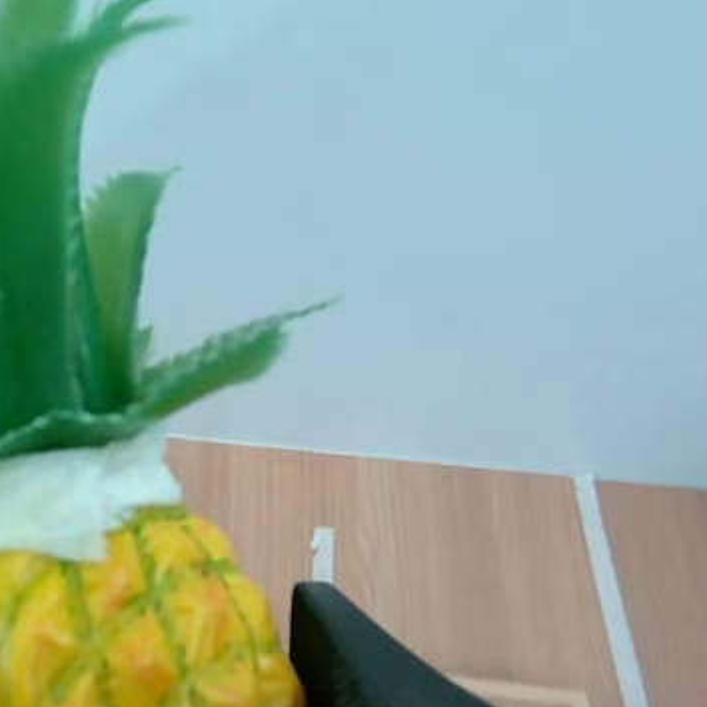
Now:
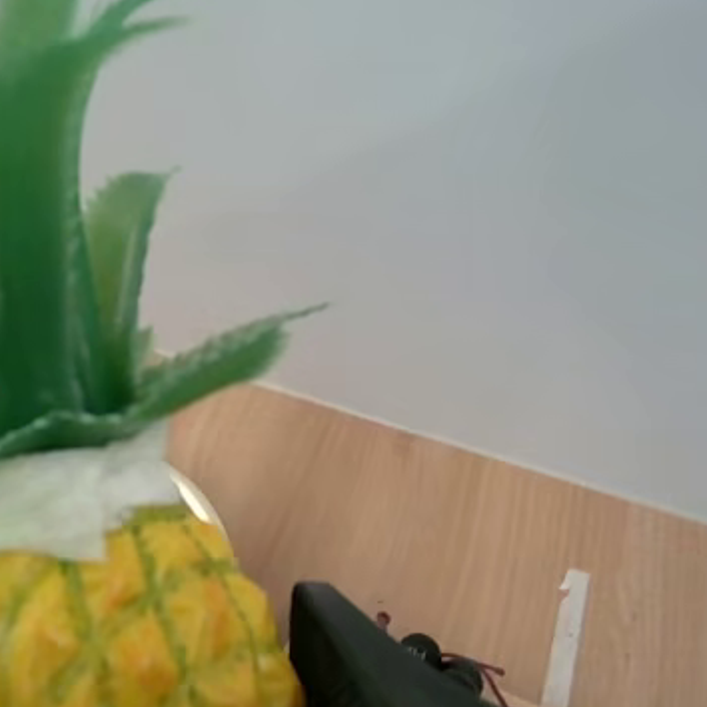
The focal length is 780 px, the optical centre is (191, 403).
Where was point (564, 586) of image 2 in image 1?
[314, 543]
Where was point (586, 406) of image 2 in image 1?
[296, 381]
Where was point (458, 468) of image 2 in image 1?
[208, 460]
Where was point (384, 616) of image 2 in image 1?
hidden
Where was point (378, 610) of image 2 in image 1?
hidden
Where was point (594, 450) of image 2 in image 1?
[315, 418]
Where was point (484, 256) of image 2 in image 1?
[171, 264]
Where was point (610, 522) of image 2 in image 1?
[343, 478]
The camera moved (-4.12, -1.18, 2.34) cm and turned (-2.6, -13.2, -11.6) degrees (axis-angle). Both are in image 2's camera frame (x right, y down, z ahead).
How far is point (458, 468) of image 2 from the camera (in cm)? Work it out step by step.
Same point in image 1: (208, 460)
Lens distortion: small
Without the rotation = (208, 460) rotated by (2.6, 13.2, 11.6) degrees = (382, 447)
Disparity in x = 382 - 458 = -76 px
Pixels from centre = 382 - 191 = 191 px
Depth = (focal length * move right - pixels from centre * move ahead) / disparity = (780 * (-4.12) - 191 * 2.34) / (-76) = (-3213.6 - 446.94) / (-76) = -3660.54 / (-76) = 48.2 cm
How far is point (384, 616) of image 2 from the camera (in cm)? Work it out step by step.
Same point in image 1: hidden, so can't triangulate
Depth by eye ~ 41.6 cm
